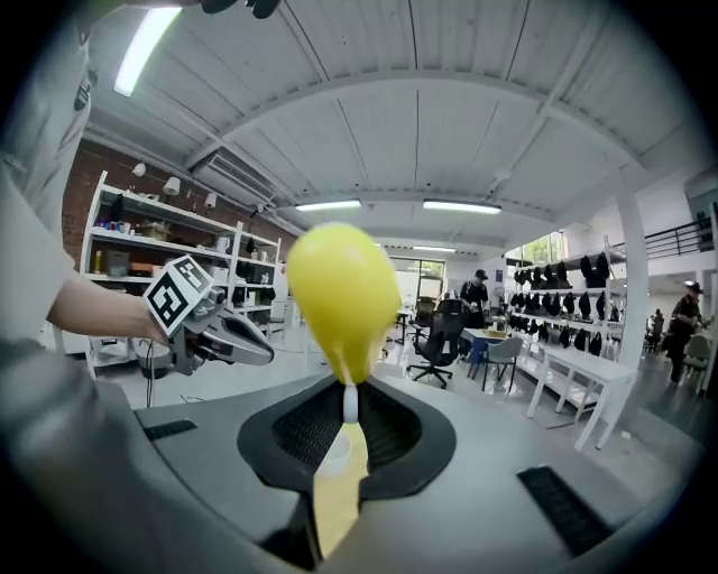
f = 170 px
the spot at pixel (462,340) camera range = 272.4 cm
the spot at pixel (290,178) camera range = 249.9 cm
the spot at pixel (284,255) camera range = 424.4 cm
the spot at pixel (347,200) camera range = 253.8 cm
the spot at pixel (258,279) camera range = 323.5 cm
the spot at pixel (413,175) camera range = 214.1 cm
